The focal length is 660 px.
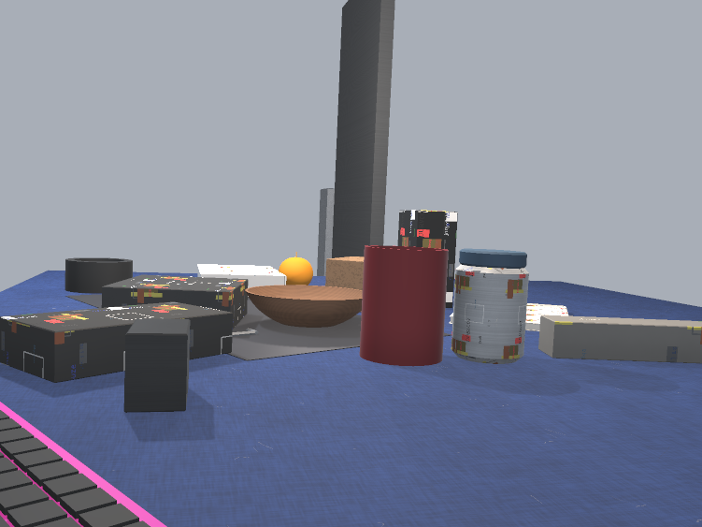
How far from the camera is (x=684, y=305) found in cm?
121.2

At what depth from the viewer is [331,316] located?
2.497 feet

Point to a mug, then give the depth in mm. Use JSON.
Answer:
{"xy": [403, 305], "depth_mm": 595}

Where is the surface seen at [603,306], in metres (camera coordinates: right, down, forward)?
(0.438, 0.075, 1.139)

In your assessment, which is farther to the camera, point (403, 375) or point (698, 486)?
point (403, 375)

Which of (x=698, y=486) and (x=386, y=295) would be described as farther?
(x=386, y=295)

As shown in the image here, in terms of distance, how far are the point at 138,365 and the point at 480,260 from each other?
13.05 inches

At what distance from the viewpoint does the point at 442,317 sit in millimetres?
618

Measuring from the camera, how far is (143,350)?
42.4cm

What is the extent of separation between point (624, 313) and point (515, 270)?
0.530m

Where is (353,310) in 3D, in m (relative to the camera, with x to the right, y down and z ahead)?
(0.003, 0.055, 0.774)

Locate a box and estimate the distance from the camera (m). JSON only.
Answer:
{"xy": [100, 338], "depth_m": 0.512}

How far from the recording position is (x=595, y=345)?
26.17 inches

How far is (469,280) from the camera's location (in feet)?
2.049

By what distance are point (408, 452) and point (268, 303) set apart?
16.01 inches

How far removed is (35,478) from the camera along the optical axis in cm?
27.9

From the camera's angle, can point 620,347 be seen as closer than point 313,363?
No

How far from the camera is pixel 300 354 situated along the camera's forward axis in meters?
0.630

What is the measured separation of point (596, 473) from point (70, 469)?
265 millimetres
